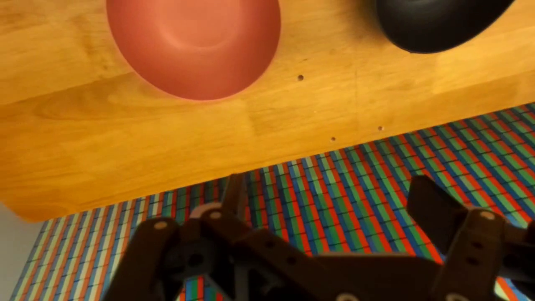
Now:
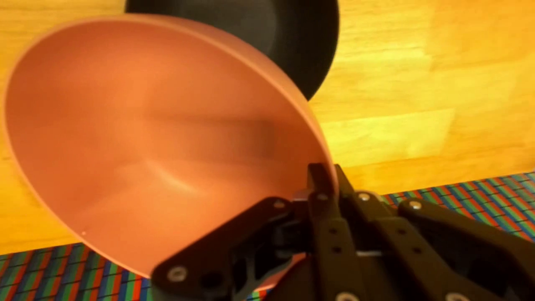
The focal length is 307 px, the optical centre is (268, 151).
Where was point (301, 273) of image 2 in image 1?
on the gripper
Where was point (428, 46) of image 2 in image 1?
out of view
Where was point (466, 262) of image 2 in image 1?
on the gripper
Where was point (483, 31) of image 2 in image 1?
out of view
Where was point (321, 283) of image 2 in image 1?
on the gripper
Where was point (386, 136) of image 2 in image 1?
out of view
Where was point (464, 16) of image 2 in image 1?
out of view
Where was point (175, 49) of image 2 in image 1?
out of view
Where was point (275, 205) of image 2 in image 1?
on the gripper
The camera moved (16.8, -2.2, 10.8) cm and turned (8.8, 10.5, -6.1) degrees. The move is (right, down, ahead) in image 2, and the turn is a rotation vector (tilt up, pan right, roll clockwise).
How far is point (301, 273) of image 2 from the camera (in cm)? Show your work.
Same point in image 1: it moves with the camera, so can't triangulate
Estimated depth ≈ 8.8 cm
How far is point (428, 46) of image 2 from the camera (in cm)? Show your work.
Same point in image 1: out of view, so can't triangulate
Estimated depth ≈ 35.8 cm
